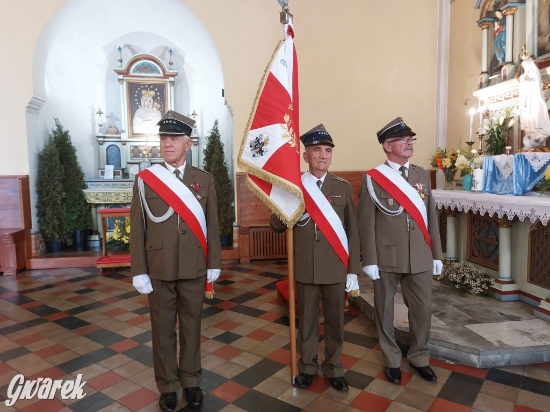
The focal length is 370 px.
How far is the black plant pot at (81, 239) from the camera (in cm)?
609.4
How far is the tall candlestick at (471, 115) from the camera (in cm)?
423.4
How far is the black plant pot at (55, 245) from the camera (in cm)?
589.1
